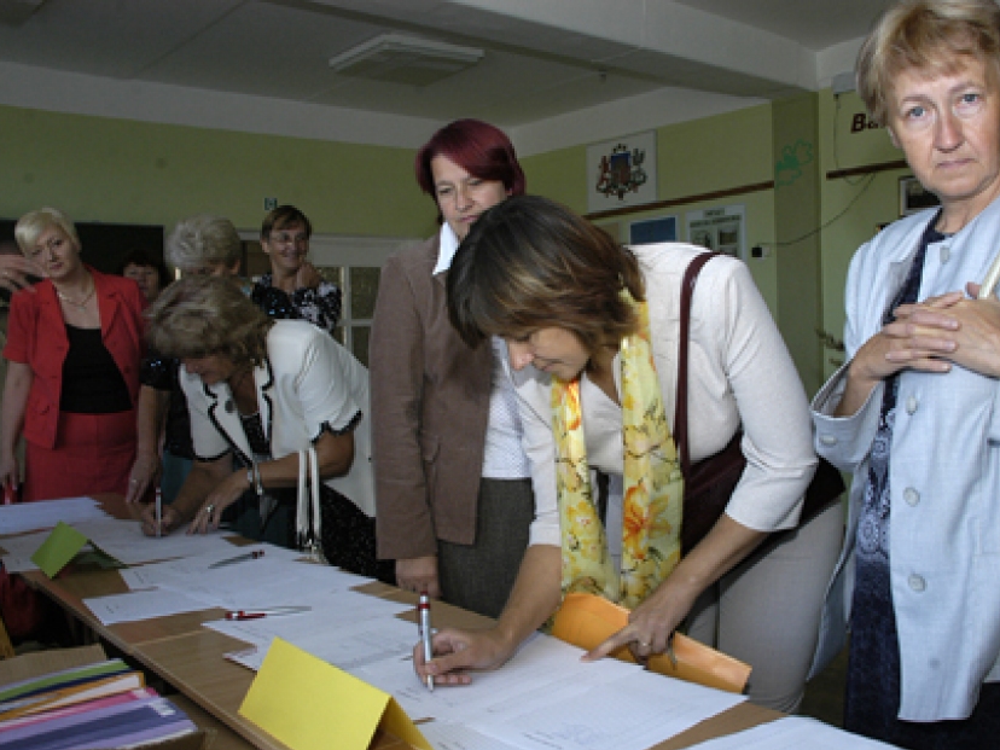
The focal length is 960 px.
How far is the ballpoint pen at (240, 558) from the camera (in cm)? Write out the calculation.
Edge pixels: (207, 567), (265, 552)
Actual size across the view ≈ 14.0 cm
Size in the image = √((265 - 207)² + (567 - 552)²) = 60 px
Depth = focal length × actual size / size in the image = 960 × 14.0 / 60 = 224.0 cm
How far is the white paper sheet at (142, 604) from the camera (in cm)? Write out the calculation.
Edge pixels: (84, 600), (217, 605)
Actual size across the view ≈ 25.9 cm
Size in the image = √((217 - 84)² + (605 - 600)²) = 133 px
Depth = focal length × actual size / size in the image = 960 × 25.9 / 133 = 186.9 cm
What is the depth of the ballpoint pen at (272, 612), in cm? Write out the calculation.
Edge pixels: (224, 616), (310, 609)
Actual size across the view ≈ 15.6 cm
Size in the image = √((310 - 224)² + (616 - 609)²) = 86 px
Depth = focal length × actual size / size in the image = 960 × 15.6 / 86 = 174.1 cm
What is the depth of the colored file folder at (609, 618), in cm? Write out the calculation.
Edge pixels: (556, 611), (749, 676)
Actual size across the view ≈ 30.1 cm
Size in the image = √((749 - 556)² + (676 - 611)²) = 204 px
Depth = focal length × actual size / size in the image = 960 × 30.1 / 204 = 141.6 cm
